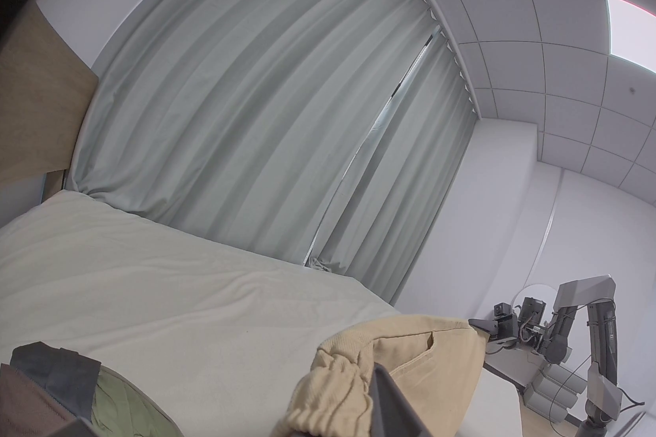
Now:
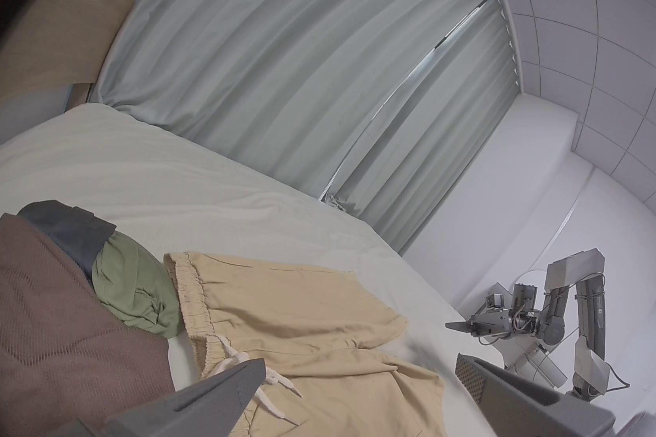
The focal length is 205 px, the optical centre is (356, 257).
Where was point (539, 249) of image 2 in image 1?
[529, 263]
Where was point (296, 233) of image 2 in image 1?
[281, 319]
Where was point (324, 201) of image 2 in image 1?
[308, 265]
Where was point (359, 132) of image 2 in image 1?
[332, 193]
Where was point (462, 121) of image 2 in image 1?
[430, 160]
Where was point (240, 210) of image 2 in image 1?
[220, 306]
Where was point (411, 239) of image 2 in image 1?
[401, 283]
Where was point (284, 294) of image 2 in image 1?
[274, 404]
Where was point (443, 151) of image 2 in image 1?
[416, 193]
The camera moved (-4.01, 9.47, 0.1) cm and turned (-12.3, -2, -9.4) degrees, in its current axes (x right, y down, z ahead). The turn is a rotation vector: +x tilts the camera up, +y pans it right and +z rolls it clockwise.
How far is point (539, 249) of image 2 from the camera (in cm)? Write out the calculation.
Match in image 1: (529, 263)
Lens distortion: too large to triangulate
Depth by eye ≈ 197.7 cm
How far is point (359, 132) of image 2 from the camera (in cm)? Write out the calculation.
Match in image 1: (332, 193)
Lens distortion: too large to triangulate
Depth by eye ≈ 120.4 cm
